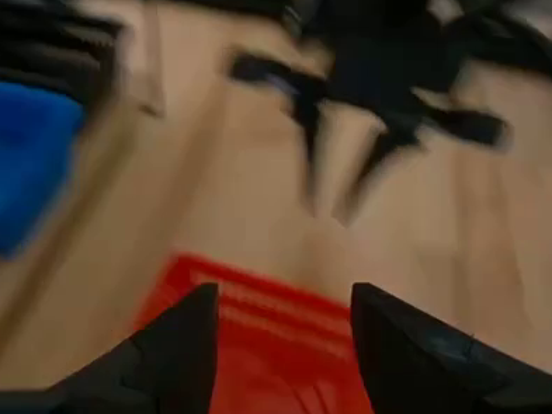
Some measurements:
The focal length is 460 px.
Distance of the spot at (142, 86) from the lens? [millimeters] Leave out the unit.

547

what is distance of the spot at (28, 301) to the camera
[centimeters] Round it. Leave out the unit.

34

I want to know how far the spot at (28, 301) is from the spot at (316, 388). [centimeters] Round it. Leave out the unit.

23

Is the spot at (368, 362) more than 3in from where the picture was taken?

yes

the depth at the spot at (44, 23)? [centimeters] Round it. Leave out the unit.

43

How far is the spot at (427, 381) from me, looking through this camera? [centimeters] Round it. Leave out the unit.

7

